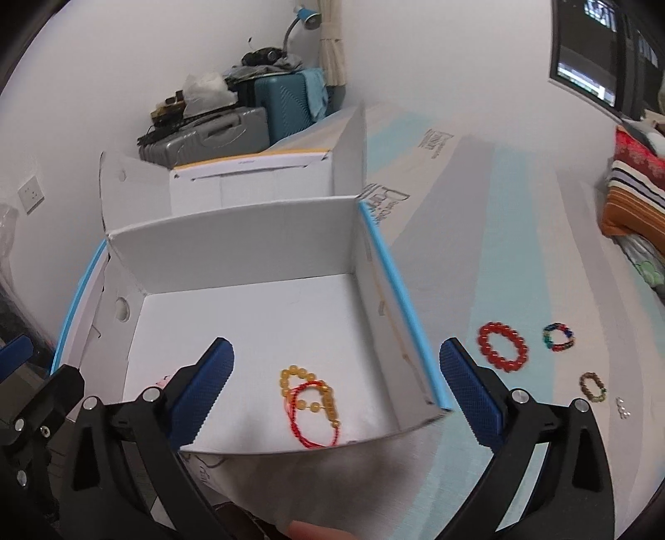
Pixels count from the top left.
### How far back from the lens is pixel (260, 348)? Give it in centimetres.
27.4 centimetres.

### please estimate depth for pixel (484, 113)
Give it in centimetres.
83.0 centimetres.

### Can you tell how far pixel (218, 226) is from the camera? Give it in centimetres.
26.6 centimetres.

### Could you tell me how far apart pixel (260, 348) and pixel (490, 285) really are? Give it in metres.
0.340 metres.

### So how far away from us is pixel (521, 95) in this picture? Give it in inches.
26.7 inches.

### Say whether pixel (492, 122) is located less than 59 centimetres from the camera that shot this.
No.

